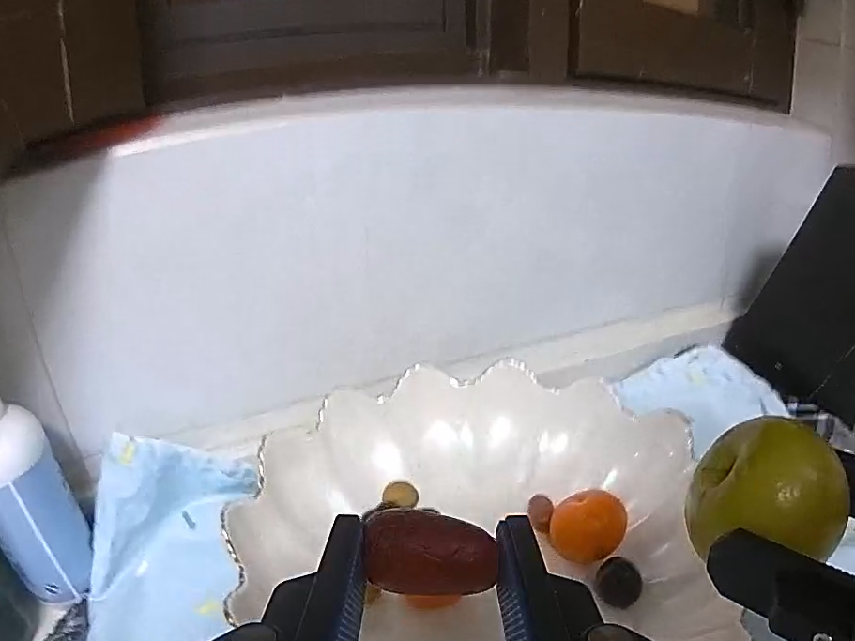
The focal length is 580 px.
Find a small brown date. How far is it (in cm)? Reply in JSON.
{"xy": [414, 549], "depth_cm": 11.3}
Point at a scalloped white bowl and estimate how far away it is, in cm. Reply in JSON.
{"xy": [496, 439], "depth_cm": 39.6}
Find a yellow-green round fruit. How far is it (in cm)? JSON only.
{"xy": [768, 477], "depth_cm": 12.3}
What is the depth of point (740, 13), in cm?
46.5
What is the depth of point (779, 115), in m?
0.53
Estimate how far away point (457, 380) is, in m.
0.44
